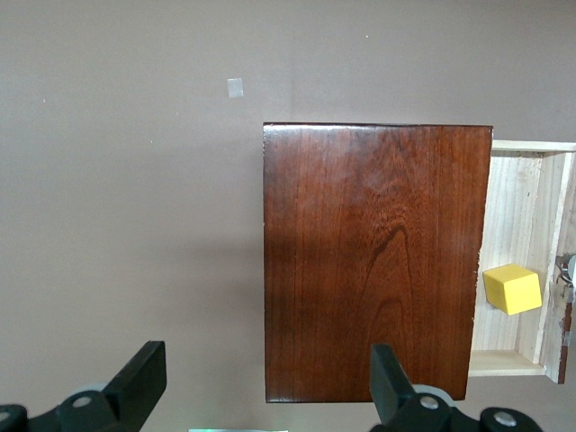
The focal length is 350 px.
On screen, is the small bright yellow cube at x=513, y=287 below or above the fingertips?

above

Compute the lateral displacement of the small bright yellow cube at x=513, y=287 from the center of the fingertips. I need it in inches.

12.2 in to the right

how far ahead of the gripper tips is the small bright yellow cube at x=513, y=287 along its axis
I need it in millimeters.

~298 mm

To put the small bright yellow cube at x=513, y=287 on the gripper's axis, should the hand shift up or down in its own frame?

down

